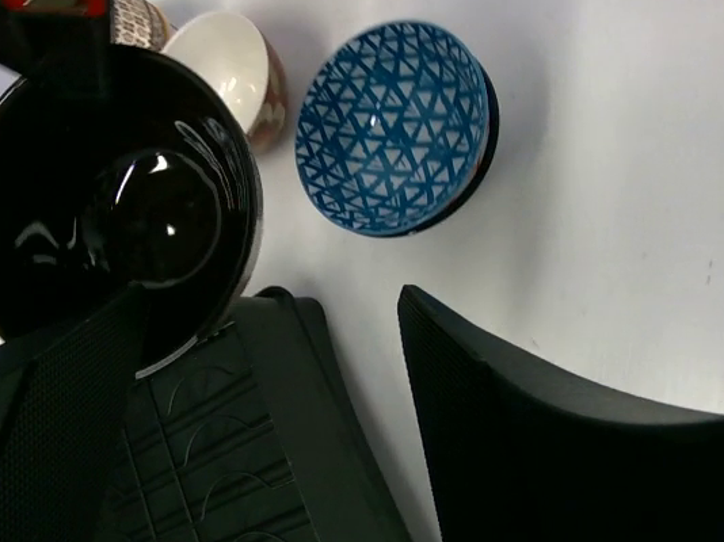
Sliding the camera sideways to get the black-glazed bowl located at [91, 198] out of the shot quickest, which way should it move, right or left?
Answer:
Right.
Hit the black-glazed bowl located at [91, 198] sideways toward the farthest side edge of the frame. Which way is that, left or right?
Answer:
Right.
